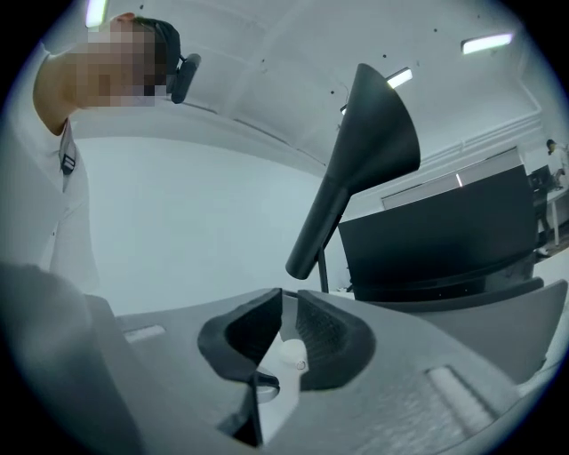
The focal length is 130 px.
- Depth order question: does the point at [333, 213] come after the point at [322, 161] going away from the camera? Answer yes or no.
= no
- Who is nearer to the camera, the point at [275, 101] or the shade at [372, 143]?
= shade at [372, 143]
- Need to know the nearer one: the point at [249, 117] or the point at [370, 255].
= point at [370, 255]
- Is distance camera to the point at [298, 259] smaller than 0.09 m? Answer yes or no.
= no
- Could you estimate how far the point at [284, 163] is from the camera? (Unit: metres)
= 2.426
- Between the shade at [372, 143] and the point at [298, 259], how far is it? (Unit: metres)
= 0.182
